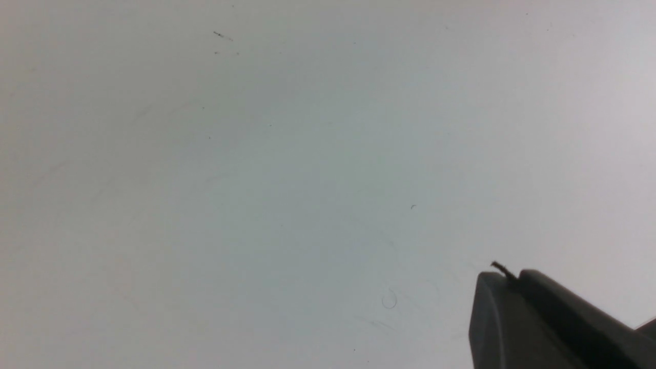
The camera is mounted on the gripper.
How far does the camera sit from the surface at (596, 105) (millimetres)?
around 331 millimetres
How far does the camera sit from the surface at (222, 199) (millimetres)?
around 317 millimetres
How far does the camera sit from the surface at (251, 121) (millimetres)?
around 322 millimetres
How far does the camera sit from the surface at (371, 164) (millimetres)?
around 322 millimetres
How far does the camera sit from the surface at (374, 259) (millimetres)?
around 316 millimetres
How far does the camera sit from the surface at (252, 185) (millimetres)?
around 318 millimetres
